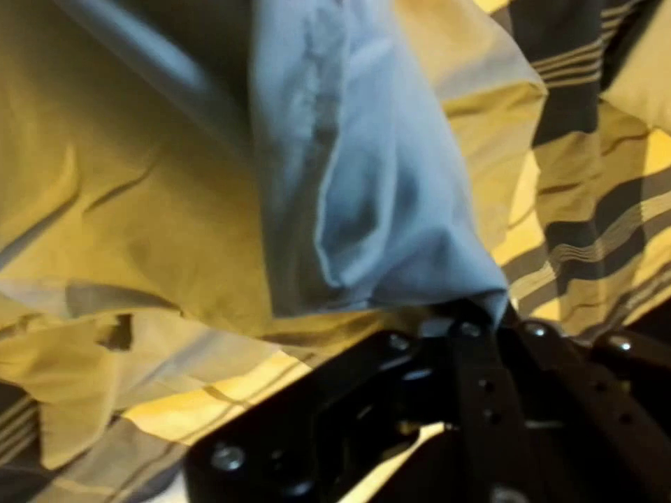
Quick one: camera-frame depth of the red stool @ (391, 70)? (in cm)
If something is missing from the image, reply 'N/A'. N/A
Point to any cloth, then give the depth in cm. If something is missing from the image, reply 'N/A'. (386, 230), 13.5 centimetres
